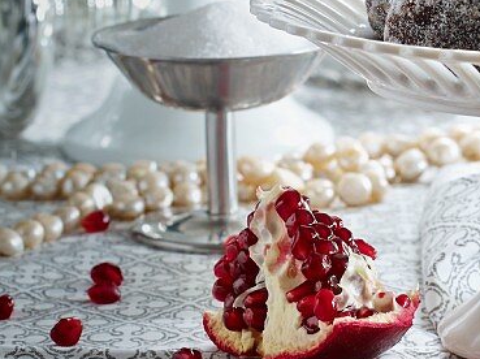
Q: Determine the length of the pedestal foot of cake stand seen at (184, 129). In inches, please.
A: I'd put the pedestal foot of cake stand seen at (184, 129) at 4.5 inches.
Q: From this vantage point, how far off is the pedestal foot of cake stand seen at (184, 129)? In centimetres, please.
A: That's 105.5 centimetres.
